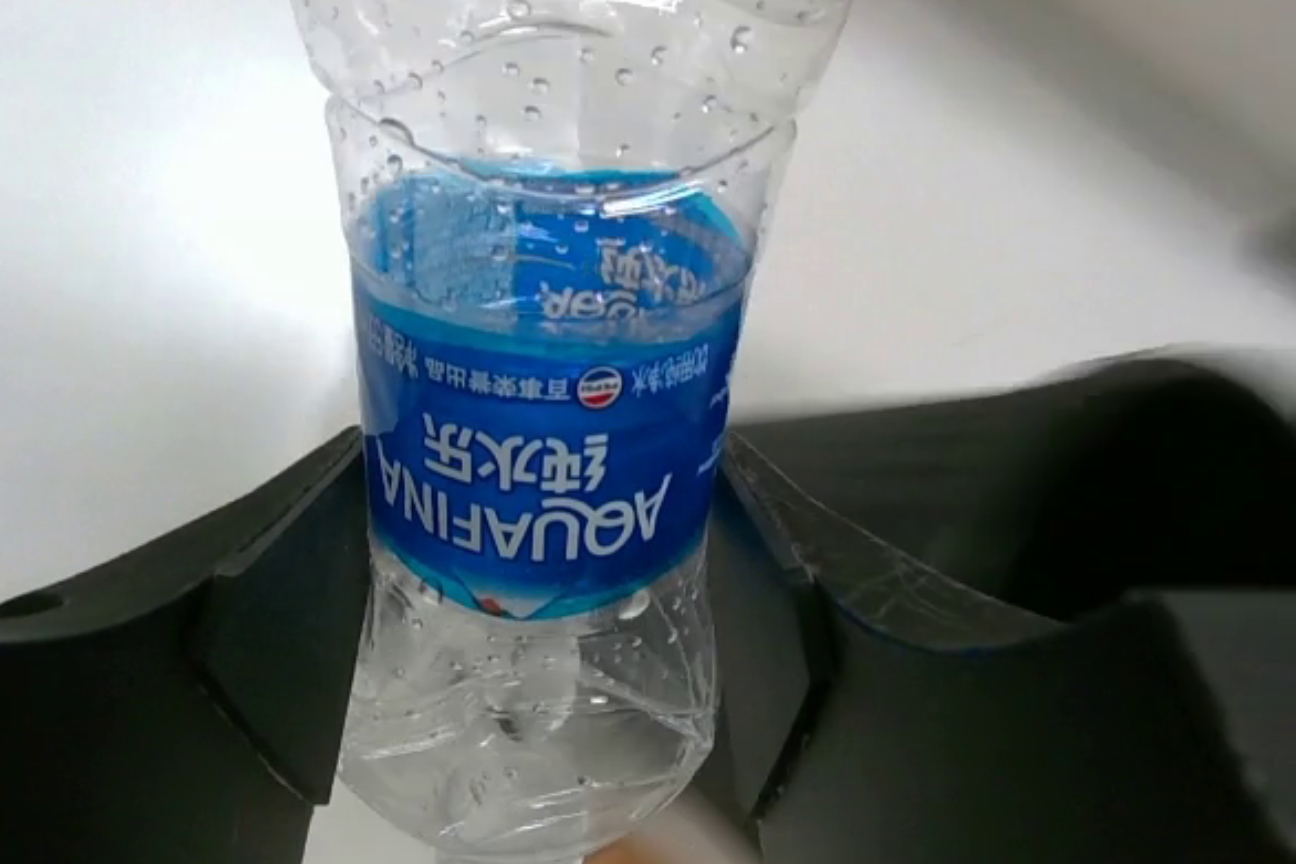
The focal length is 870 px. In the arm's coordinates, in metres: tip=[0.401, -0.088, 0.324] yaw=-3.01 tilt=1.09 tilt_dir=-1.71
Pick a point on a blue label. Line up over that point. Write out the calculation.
Blue label: at (540, 462)
Going straight down, the gripper lands at: (540, 448)
Offset right in the picture ~ -0.018 m
Offset up in the picture ~ -0.004 m
Picture right, in the arm's axes = (cos(yaw), sin(yaw)) = (cos(-3.01), sin(-3.01)) = (-0.991, -0.131)
Picture up, in the arm's axes = (-sin(yaw), cos(yaw)) = (0.131, -0.991)
Move = offset right * picture right + offset up * picture up = -0.018 * (-0.991, -0.131) + (-0.004) * (0.131, -0.991) = (0.017, 0.006) m
New position = tip + move = (0.401, -0.088) + (0.017, 0.006) = (0.418, -0.082) m
Distance to move = sqrt(0.017**2 + 0.006**2) = 0.018 m
Lined up already (within 0.02 m)? 0.018 < 0.02, so yes
